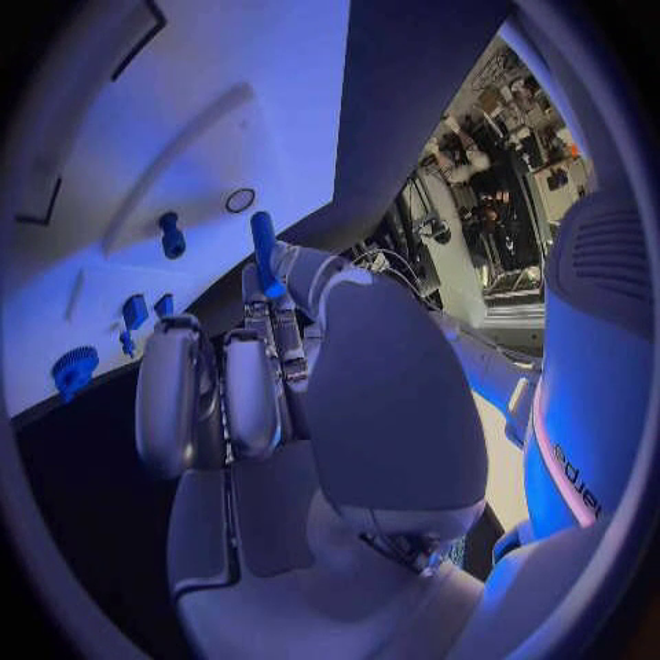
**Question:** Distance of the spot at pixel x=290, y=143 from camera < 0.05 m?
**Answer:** no

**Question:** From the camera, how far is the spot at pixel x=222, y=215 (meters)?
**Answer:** 0.115

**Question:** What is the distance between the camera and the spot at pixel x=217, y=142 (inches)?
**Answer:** 2.6

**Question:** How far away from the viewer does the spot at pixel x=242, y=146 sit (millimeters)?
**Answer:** 78

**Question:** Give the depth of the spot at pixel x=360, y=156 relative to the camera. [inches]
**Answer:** 5.9

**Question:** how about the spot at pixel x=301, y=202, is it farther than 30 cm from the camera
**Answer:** no

